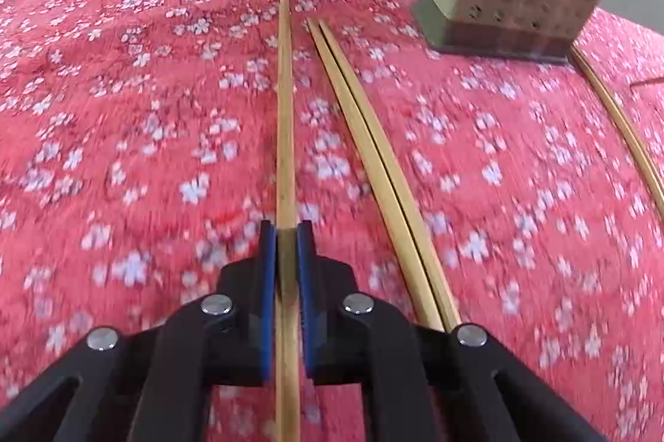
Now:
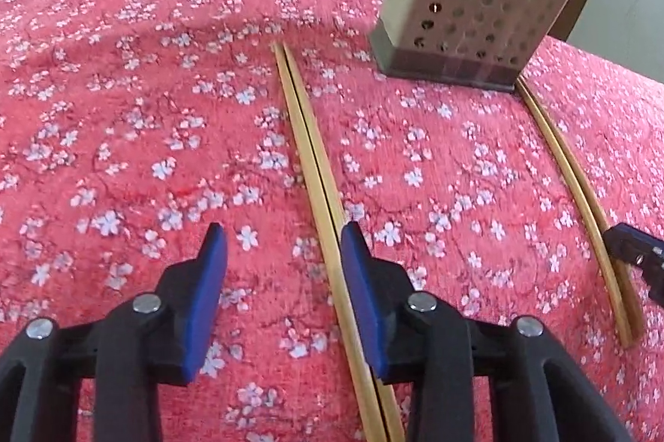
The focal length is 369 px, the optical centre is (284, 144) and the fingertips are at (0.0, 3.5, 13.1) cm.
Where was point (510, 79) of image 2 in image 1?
[564, 50]
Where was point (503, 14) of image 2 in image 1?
out of view
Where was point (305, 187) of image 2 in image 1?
[374, 198]
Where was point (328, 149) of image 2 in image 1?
[393, 147]
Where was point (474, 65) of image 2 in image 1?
[531, 36]
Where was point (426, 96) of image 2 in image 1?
[486, 74]
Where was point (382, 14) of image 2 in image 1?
out of view
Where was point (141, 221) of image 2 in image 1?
[174, 261]
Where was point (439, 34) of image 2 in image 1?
[495, 3]
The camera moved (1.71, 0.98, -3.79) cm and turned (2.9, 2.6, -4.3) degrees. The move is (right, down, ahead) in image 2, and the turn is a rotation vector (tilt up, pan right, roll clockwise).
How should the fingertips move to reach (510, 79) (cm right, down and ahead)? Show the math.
Match in image 1: (564, 50)
Lens distortion: too large to triangulate
Depth by eye ≈ 26.4 cm
Right of the camera ≈ 18.9 cm
Down from the camera ≈ -5.4 cm
From the fingertips = (right, down, depth) − fingertips = (18.9, -5.4, 26.4) − (0.0, 3.5, 13.1) = (18.9, -8.9, 13.3) cm
Is that point where the fingertips would close? no
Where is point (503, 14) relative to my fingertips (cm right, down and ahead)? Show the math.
Match in image 1: out of view, so can't triangulate
Depth by eye ≈ 21.5 cm
Right of the camera ≈ 15.4 cm
Down from the camera ≈ -9.1 cm
From the fingertips = (right, down, depth) − fingertips = (15.4, -9.1, 21.5) − (0.0, 3.5, 13.1) = (15.4, -12.6, 8.4) cm
Is that point where the fingertips would close? no
